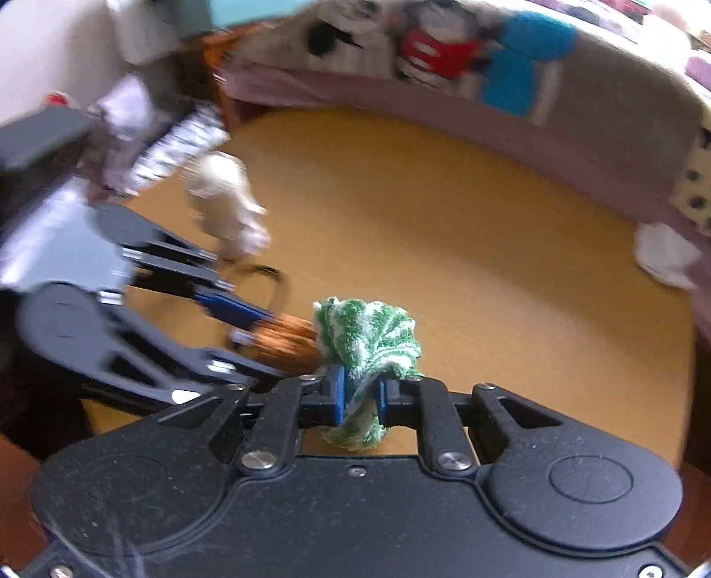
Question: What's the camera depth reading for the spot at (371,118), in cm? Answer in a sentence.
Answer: The spot at (371,118) lies at roughly 42.9 cm from the camera.

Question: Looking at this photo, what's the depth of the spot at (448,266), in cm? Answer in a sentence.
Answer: The distance between the camera and the spot at (448,266) comes out to 25.7 cm.

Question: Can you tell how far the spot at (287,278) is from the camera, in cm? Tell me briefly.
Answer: The spot at (287,278) is at a depth of 25.3 cm.

